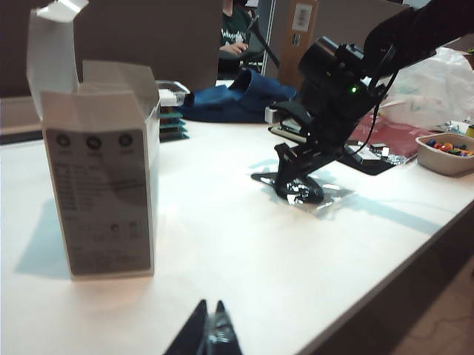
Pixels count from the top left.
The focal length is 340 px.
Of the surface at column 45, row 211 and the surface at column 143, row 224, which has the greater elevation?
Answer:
the surface at column 143, row 224
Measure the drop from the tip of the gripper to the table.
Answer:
7.3 in
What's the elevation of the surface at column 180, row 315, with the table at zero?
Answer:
0.0 in
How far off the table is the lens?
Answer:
10.3 in
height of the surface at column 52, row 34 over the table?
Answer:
8.9 in
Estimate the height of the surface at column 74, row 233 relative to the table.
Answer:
2.4 in
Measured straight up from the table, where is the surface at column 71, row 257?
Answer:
1.2 in
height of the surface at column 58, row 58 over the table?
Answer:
8.2 in
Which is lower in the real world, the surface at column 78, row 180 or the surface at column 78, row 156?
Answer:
the surface at column 78, row 180
